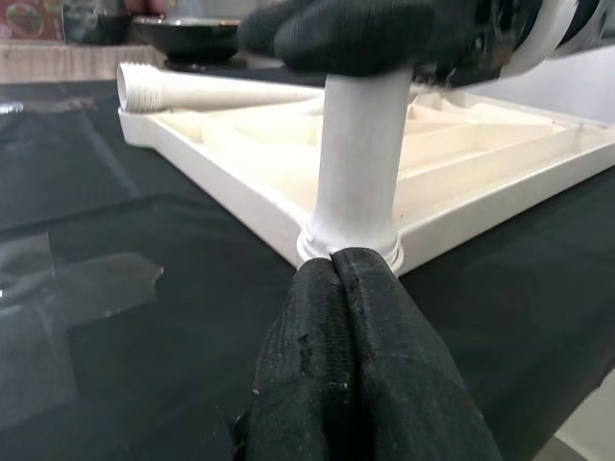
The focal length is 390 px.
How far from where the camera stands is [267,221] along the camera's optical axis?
251 millimetres

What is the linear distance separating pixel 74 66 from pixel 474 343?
4.546 ft

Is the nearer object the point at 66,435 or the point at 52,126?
the point at 66,435

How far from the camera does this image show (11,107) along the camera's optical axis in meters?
0.494

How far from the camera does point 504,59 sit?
0.503ft

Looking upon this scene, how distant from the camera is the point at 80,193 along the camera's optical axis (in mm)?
311

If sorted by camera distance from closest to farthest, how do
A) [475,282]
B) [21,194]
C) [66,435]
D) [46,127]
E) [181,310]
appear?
[66,435]
[181,310]
[475,282]
[21,194]
[46,127]

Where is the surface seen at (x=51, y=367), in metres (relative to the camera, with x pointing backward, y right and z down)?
(-0.167, -0.113, 0.060)

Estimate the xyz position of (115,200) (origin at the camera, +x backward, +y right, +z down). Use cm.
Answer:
(-30.5, -15.4, -2.3)

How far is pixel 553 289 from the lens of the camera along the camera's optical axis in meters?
0.245

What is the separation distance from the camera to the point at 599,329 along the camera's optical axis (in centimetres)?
22.4

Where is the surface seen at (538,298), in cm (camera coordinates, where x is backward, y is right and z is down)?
(-23.6, 13.8, 4.2)

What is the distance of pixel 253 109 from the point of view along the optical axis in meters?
0.439

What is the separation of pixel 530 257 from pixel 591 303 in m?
0.047

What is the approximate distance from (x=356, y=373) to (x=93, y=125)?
0.504 m

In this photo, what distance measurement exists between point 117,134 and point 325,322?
44.9 centimetres

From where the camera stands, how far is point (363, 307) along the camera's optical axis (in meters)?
0.069

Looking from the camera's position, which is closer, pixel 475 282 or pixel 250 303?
pixel 250 303

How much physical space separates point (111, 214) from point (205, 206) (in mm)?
67

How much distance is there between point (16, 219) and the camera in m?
0.271

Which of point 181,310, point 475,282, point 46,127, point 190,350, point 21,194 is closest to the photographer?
point 190,350

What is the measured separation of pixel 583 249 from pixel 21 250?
0.388 metres

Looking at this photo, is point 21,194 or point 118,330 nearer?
point 118,330
